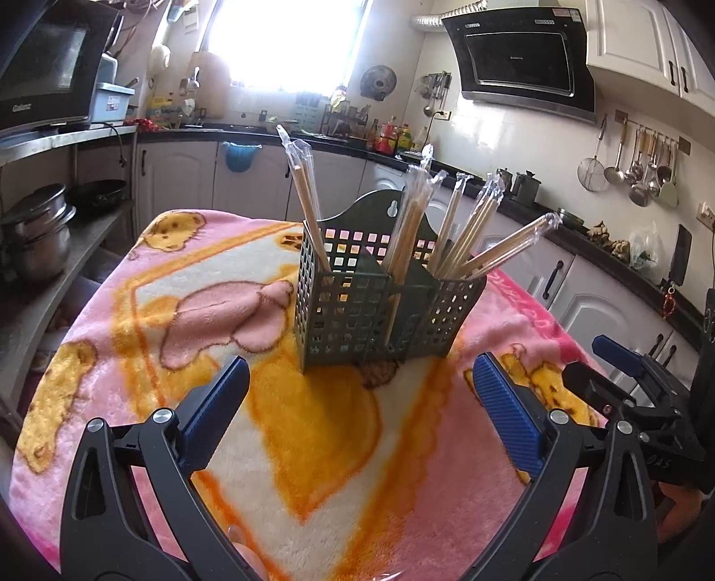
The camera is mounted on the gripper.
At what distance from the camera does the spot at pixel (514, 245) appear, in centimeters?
23 centimeters.
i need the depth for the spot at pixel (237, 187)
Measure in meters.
1.22 meters.
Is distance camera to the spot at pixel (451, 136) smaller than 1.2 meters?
No.
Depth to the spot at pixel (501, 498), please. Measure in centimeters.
15 centimeters.
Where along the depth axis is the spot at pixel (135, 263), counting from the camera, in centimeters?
32 centimeters.
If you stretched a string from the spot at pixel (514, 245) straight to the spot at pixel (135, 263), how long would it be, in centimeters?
49 centimeters.
